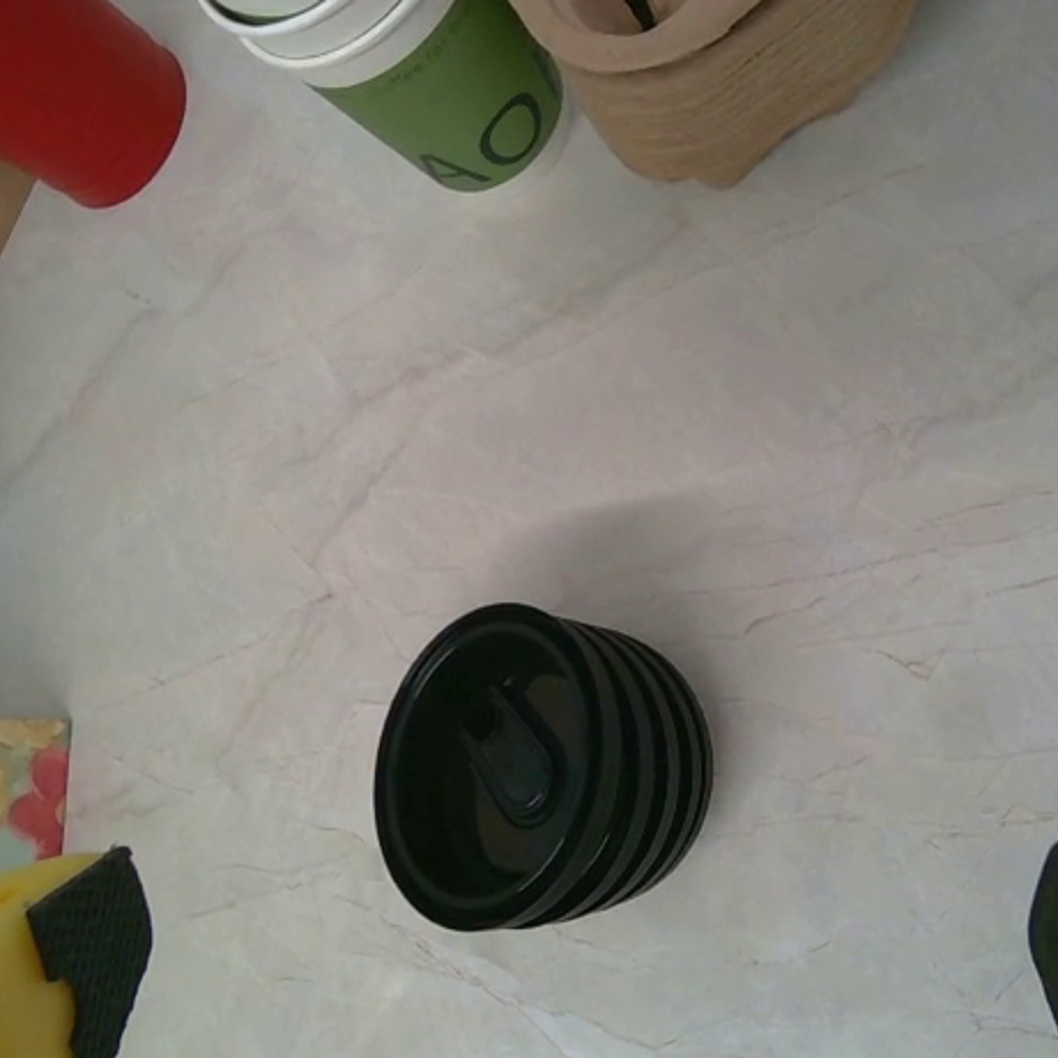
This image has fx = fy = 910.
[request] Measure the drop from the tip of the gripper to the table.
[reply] around 20.9 cm
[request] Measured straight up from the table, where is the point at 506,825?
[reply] around 5.0 cm
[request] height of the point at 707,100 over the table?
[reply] around 7.7 cm
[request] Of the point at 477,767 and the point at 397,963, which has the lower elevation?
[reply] the point at 397,963
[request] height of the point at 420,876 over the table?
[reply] around 7.1 cm
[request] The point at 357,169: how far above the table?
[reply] around 0.0 cm
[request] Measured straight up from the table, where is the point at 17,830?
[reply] around 1.9 cm
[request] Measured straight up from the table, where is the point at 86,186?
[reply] around 1.7 cm
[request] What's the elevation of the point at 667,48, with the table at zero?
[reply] around 10.0 cm
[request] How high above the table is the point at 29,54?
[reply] around 7.4 cm
